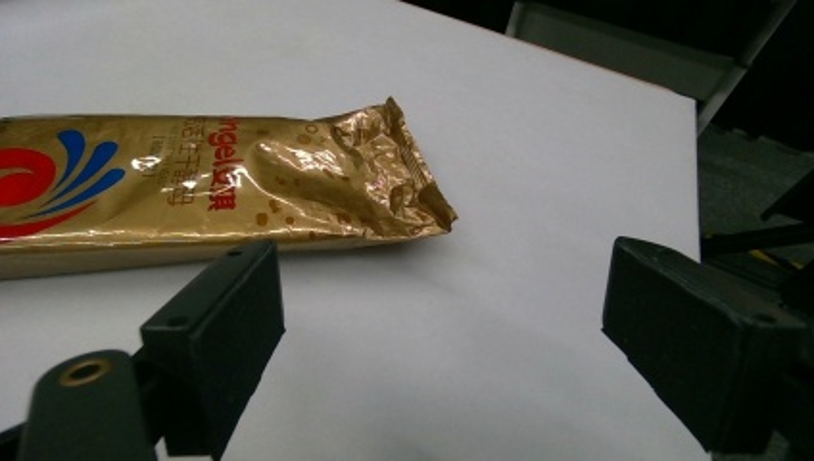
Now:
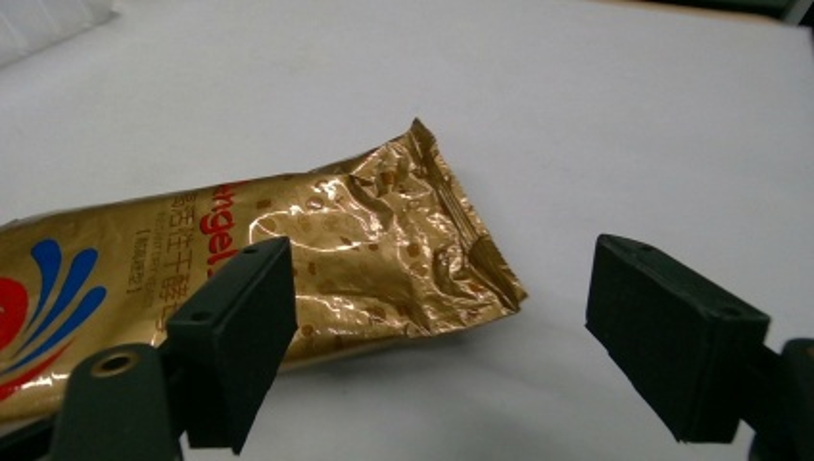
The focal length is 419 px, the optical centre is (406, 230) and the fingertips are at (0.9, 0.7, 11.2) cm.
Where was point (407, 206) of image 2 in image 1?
[375, 155]
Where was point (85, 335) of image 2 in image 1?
[106, 199]
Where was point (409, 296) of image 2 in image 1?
[370, 214]
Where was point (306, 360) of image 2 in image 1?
[286, 244]
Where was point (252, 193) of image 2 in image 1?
[254, 124]
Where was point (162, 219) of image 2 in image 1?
[175, 131]
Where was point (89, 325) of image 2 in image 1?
[109, 193]
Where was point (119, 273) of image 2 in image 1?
[137, 162]
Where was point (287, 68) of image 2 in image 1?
[281, 51]
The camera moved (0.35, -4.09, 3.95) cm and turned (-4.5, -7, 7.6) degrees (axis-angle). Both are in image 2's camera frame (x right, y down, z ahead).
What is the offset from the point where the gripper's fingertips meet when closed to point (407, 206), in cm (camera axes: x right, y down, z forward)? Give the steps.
Same point in image 1: (375, 155)
Lens distortion: small
With the camera's turn undone = (375, 155) rotated by (4.5, 7, -7.6) degrees = (414, 122)
Parallax in y = 122 - 206 = -84 px
Pixels from centre = 122 - 230 = -108 px
Depth = (focal length * move down - pixels from centre * move ahead) / parallax = (419 * (-4.09) - (-108) * 3.95) / (-84) = (-1713.71 - (-426.6)) / (-84) = -1287.11 / (-84) = 15.3 cm
Right of the camera = (x - centre x) * depth / focal length = (407 - 406) * 15.3 / 419 = 0.0 cm
Down from the camera = (y - centre y) * depth / focal length = (206 - 230) * 15.3 / 419 = -0.9 cm
From the fingertips = (right, down, depth) - fingertips = (0.0, -0.9, 15.3) - (0.9, 0.7, 11.2) = (-0.9, -1.6, 4.1) cm
Between the fingers? no
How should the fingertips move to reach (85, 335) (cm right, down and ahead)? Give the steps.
Same point in image 1: (106, 199)
Lens distortion: small
With the camera's turn undone = (106, 199) rotated by (4.5, 7, -7.6) degrees = (173, 203)
Parallax in y = 203 - 335 = -132 px
Pixels from centre = 203 - 230 = -27 px
Depth = (focal length * move down - pixels from centre * move ahead) / parallax = (419 * (-4.09) - (-27) * 3.95) / (-132) = (-1713.71 - (-106.65)) / (-132) = -1607.06 / (-132) = 12.2 cm
Right of the camera = (x - centre x) * depth / focal length = (85 - 406) * 12.2 / 419 = -9.3 cm
Down from the camera = (y - centre y) * depth / focal length = (335 - 230) * 12.2 / 419 = 3.1 cm
From the fingertips = (right, down, depth) - fingertips = (-9.3, 3.1, 12.2) - (0.9, 0.7, 11.2) = (-10.2, 2.4, 1.0) cm
Between the fingers? no
